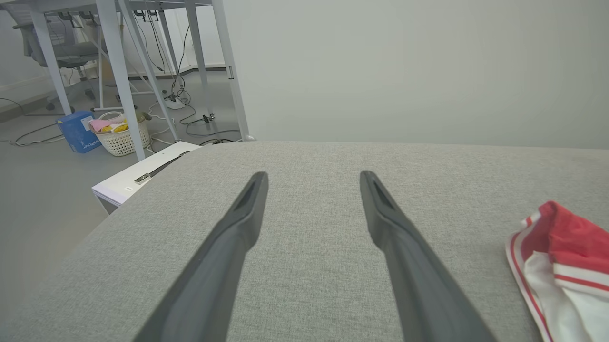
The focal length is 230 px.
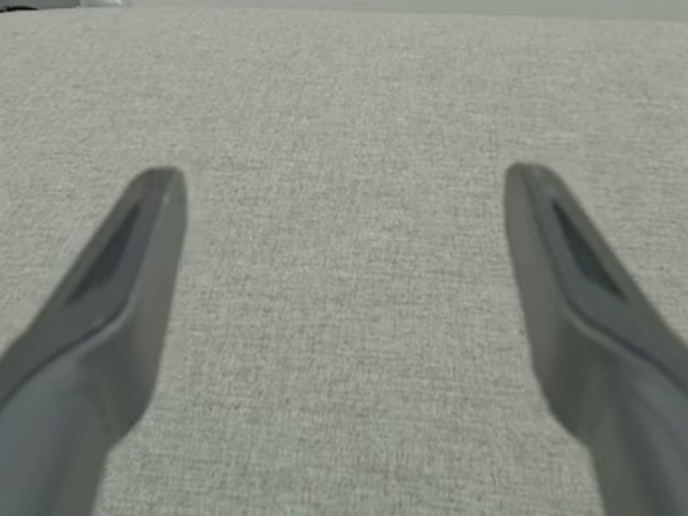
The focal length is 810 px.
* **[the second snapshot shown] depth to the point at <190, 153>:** 0.310 m
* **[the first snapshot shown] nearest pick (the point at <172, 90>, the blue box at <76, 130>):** the blue box at <76, 130>
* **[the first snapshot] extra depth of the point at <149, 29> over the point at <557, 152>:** 1.825 m
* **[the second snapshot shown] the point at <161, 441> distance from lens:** 0.220 m
